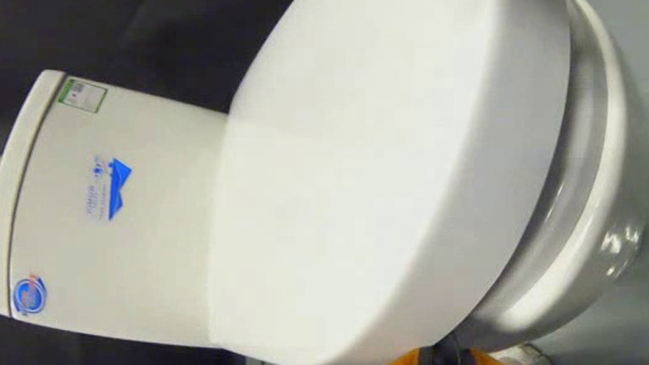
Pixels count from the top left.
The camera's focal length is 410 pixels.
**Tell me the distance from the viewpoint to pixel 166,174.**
Maybe 19.3 in.

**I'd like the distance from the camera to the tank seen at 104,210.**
Roughly 17.3 in.

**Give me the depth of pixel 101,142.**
18.1 in.

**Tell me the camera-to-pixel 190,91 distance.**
Somewhere near 34.5 in.

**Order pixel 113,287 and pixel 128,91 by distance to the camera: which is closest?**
It's pixel 113,287.

